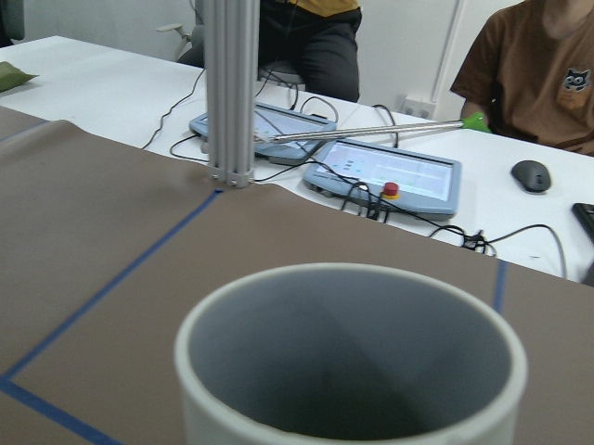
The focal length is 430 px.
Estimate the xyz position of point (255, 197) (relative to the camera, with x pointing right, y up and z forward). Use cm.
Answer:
(-6.2, 3.4, 63.0)

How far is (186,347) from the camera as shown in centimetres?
10.7

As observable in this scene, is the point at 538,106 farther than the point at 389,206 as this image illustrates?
Yes

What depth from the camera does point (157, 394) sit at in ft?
1.227

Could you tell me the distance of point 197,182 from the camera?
652 millimetres

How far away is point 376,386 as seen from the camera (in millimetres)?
148

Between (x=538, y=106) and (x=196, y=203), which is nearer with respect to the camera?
(x=196, y=203)

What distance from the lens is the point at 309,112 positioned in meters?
1.162

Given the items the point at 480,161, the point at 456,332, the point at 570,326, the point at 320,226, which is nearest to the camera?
the point at 456,332

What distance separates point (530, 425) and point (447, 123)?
2.988 feet

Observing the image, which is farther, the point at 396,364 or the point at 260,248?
the point at 260,248

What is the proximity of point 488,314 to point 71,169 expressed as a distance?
67.7cm

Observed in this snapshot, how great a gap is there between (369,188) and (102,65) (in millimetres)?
1036

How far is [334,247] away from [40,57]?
52.94 inches

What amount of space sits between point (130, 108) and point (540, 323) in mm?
1039

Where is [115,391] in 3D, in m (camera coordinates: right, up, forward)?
(-0.159, -0.149, 0.373)

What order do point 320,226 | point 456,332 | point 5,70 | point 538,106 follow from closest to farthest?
point 456,332
point 320,226
point 5,70
point 538,106

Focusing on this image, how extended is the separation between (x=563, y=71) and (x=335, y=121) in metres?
0.733

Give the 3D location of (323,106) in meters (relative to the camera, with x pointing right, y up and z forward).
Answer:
(0.071, 0.325, 1.213)

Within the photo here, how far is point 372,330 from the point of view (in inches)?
5.60

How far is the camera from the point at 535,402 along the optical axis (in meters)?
0.395

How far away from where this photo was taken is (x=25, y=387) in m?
0.369

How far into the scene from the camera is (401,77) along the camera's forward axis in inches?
93.51
